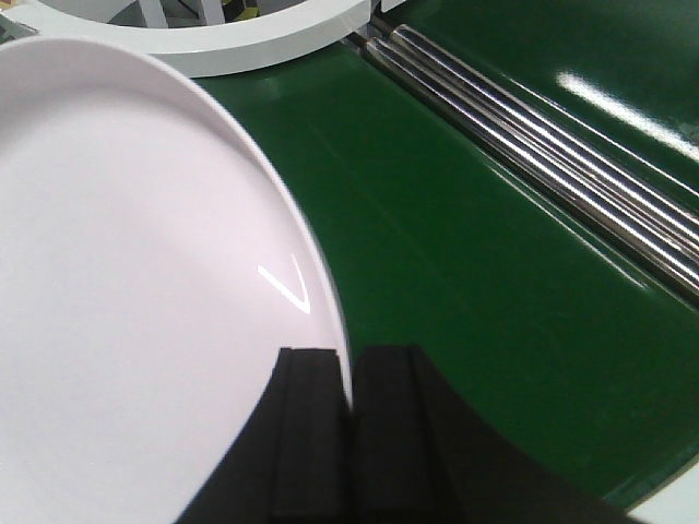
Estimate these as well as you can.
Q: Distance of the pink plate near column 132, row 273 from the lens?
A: roughly 16.5 centimetres
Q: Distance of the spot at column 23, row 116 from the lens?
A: roughly 17.5 centimetres
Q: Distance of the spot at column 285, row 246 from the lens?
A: roughly 14.6 centimetres
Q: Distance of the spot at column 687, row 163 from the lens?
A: roughly 50.1 centimetres
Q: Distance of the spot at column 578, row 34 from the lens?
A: roughly 61.2 centimetres
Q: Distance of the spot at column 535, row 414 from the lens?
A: roughly 37.3 centimetres
